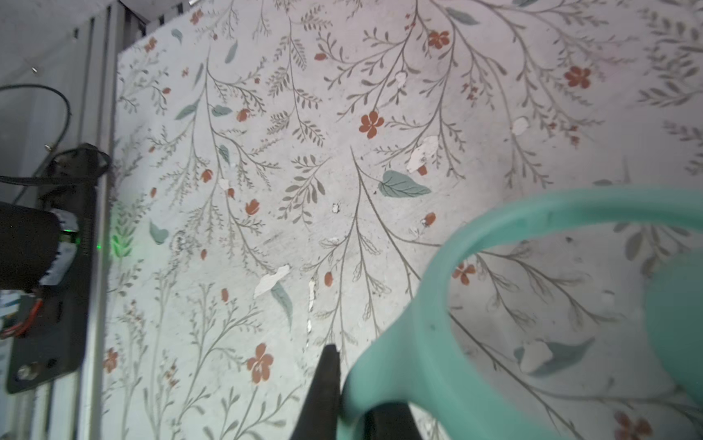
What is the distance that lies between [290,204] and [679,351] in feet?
0.677

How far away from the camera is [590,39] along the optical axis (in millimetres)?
159

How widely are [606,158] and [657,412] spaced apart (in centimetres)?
10.9

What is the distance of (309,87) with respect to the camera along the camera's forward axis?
0.218 meters

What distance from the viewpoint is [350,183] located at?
7.33 inches

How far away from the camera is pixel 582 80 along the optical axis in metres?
0.155

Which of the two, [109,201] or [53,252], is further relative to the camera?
[109,201]

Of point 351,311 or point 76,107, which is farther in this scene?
point 76,107

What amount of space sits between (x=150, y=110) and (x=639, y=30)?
39.0 cm

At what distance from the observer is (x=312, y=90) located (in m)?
0.216

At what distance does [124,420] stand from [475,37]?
1.129 ft

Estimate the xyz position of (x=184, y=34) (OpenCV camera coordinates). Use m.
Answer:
(-0.180, -0.187, 0.290)

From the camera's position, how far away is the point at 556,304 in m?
0.135

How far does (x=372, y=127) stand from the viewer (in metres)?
0.191

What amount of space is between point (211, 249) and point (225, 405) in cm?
9.6

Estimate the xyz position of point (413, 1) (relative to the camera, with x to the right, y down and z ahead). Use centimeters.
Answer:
(4.9, -15.9, 20.6)

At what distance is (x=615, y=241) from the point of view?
0.133 meters

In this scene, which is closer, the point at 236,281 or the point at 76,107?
the point at 236,281

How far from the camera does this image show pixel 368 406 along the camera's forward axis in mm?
73

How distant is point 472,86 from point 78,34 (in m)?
0.520

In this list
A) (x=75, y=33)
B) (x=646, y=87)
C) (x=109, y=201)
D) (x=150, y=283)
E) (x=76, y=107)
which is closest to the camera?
(x=646, y=87)

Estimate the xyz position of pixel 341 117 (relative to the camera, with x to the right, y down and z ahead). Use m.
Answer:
(-0.007, -0.072, 0.201)

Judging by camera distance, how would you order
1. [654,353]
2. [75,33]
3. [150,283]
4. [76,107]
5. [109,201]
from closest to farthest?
[654,353] → [150,283] → [109,201] → [76,107] → [75,33]
